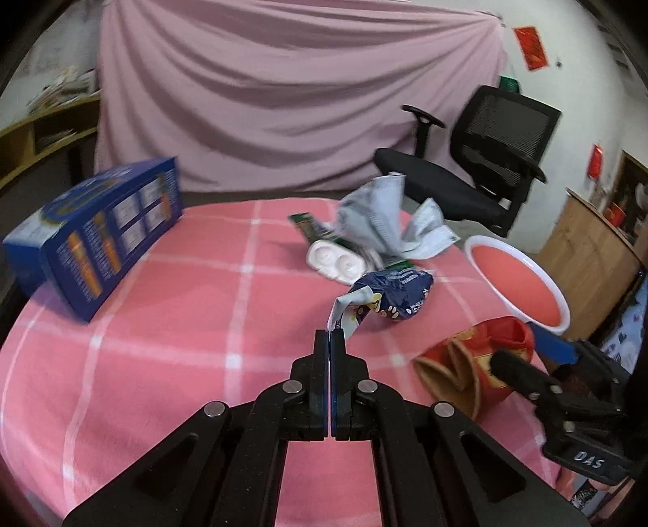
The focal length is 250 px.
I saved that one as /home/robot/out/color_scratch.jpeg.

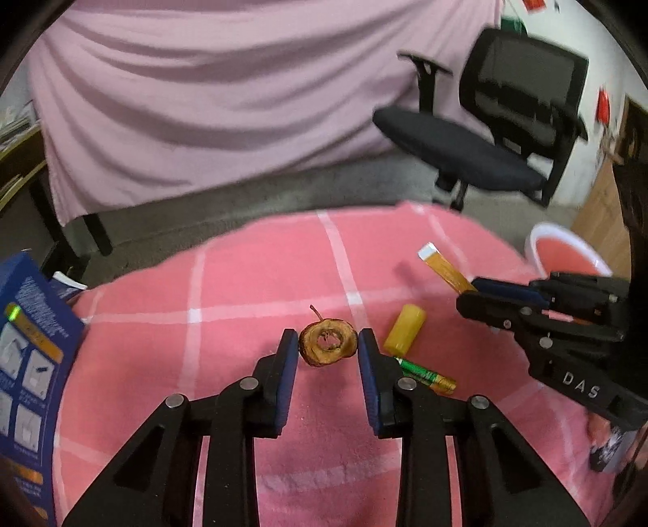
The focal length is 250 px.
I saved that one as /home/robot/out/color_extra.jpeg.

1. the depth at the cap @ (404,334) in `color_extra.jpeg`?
Around 13.6 centimetres.
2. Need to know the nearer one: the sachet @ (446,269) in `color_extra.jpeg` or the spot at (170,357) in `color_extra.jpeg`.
I'd say the spot at (170,357) in `color_extra.jpeg`.
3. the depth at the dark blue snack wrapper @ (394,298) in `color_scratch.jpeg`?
16.2 centimetres or so.
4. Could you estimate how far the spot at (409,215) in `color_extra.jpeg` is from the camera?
It's about 23.2 centimetres away.
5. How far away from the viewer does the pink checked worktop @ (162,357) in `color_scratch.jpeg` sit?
The depth is 12.8 centimetres.
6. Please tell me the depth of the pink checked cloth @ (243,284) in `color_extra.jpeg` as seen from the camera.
That's 16.2 centimetres.
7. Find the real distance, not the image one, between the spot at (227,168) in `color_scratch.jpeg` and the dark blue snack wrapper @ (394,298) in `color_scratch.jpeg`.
Looks like 98.3 centimetres.
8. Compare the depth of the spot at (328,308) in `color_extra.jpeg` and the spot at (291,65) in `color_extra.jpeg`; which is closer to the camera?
The spot at (328,308) in `color_extra.jpeg` is closer.
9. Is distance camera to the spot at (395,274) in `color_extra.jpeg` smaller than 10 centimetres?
no
